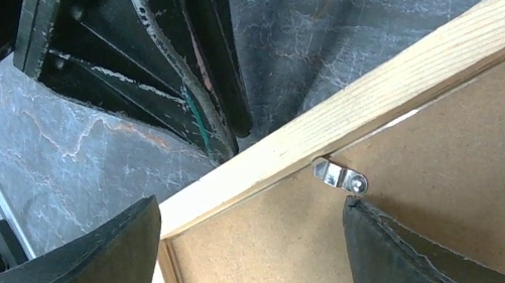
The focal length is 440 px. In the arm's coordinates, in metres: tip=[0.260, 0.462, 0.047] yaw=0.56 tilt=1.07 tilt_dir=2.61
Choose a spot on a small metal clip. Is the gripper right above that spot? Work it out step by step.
Small metal clip: pixel (339, 176)
Spot straight below the gripper: (296, 200)
Gap right in the image ≈ 0.019 m
Gap up in the image ≈ 0.011 m
Image right, in the arm's axes = (cos(yaw), sin(yaw)) = (cos(0.56), sin(0.56)) = (0.847, 0.531)
Image up, in the arm's axes = (-sin(yaw), cos(yaw)) = (-0.531, 0.847)
Move = gap right × image right + gap up × image up = 0.019 × (0.847, 0.531) + 0.011 × (-0.531, 0.847) = (0.010, 0.019) m
Goal = tip + move = (0.260, 0.462) + (0.010, 0.019) = (0.270, 0.481) m
Length of the move = √(0.010² + 0.019²) = 0.021 m
Lined up (within 0.02 m)? 0.021 ≥ 0.02, so no
